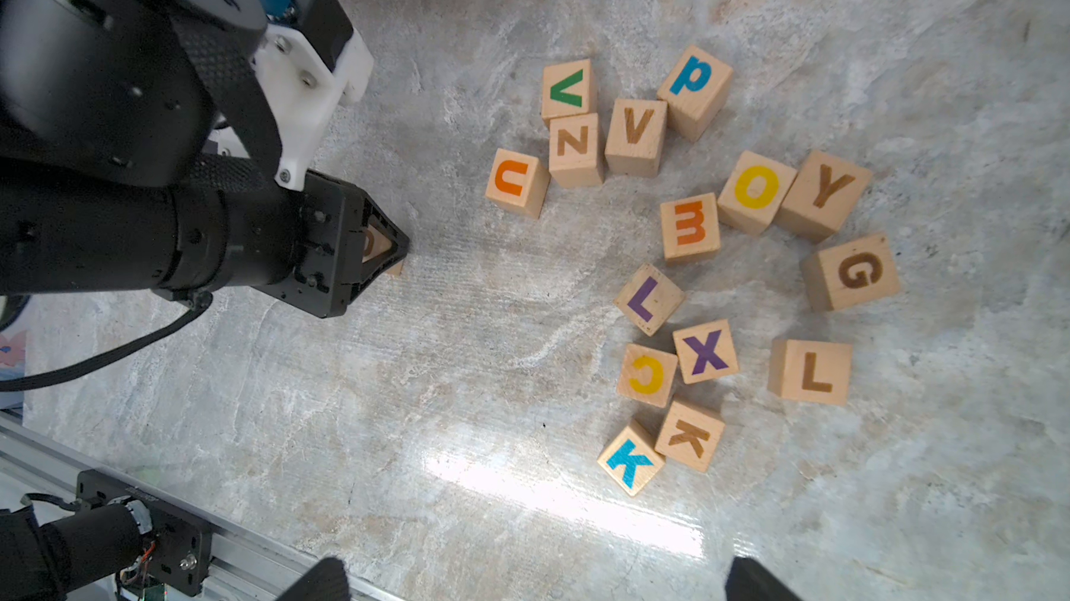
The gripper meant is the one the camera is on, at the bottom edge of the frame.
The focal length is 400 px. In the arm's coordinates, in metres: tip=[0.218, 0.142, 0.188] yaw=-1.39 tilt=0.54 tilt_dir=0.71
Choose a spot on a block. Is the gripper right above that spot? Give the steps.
Block: pixel (828, 186)
Spot straight below the gripper: (620, 442)
Offset right in the picture ≈ 0.104 m
Offset up in the picture ≈ 0.129 m
Picture right, in the arm's axes = (cos(yaw), sin(yaw)) = (cos(-1.39), sin(-1.39)) = (0.180, -0.984)
Picture up, in the arm's axes = (-sin(yaw), cos(yaw)) = (0.984, 0.180)
Move = offset right · picture right + offset up · picture up = 0.104 · (0.180, -0.984) + 0.129 · (0.984, 0.180) = (0.146, -0.079) m
Target = tip + move = (0.218, 0.142) + (0.146, -0.079) = (0.364, 0.063) m
Length of the move = √(0.146² + (-0.079)²) = 0.166 m
Lined up (within 0.02 m)? 0.166 ≥ 0.02, so no
